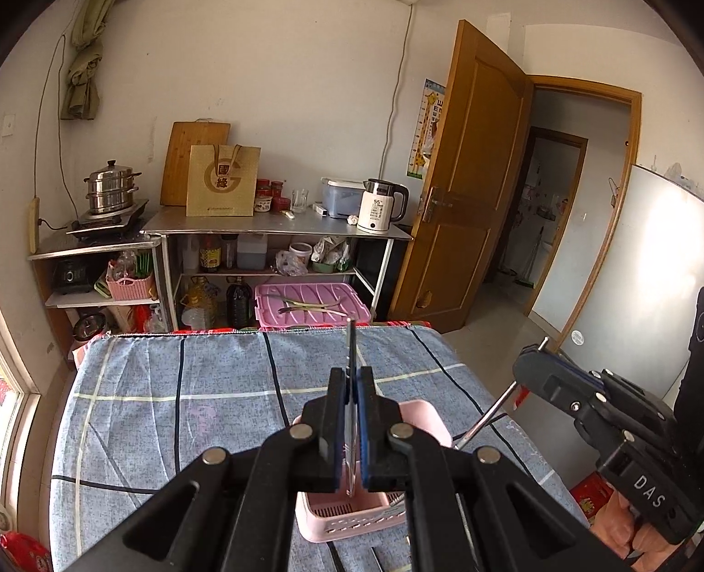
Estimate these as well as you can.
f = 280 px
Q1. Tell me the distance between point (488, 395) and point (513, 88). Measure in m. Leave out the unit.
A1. 1.694

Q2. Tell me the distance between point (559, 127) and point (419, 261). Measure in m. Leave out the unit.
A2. 2.411

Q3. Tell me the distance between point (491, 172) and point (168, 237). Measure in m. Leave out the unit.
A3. 1.668

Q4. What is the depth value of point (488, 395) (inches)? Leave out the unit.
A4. 19.0

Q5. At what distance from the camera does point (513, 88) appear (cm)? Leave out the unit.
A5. 114.9

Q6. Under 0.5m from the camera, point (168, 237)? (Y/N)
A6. N

